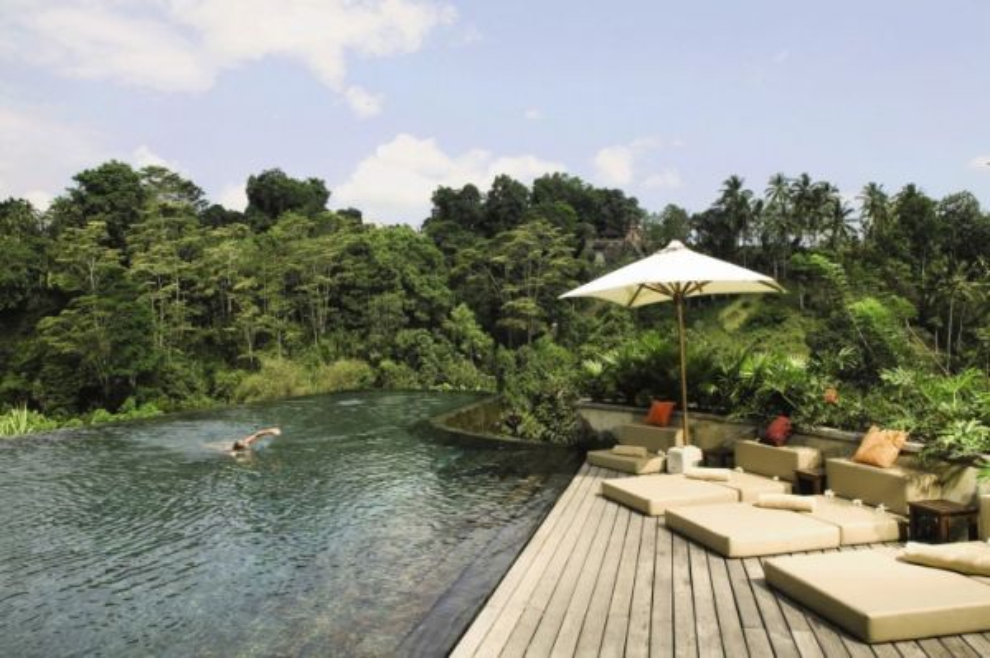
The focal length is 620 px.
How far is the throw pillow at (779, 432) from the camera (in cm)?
589.1
